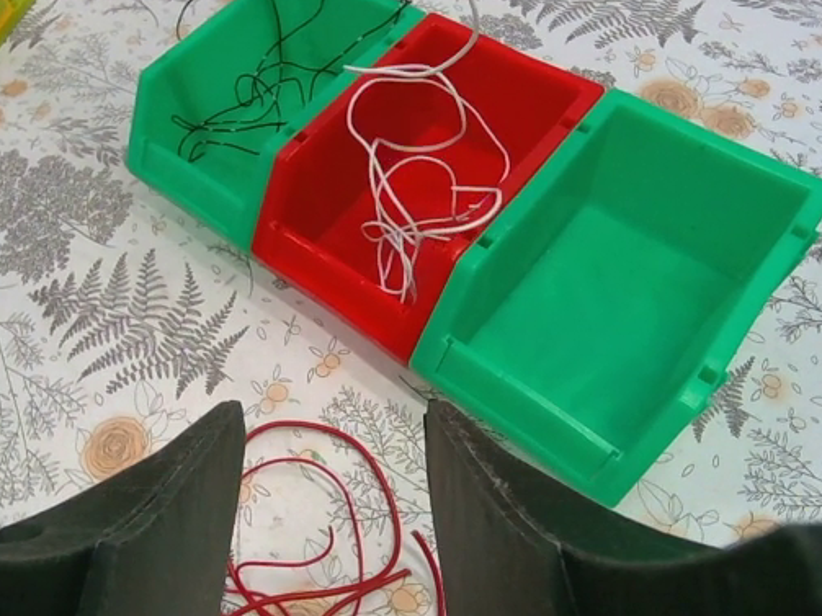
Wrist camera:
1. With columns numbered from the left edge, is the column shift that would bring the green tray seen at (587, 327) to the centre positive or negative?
negative
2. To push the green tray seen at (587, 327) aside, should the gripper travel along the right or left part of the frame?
right
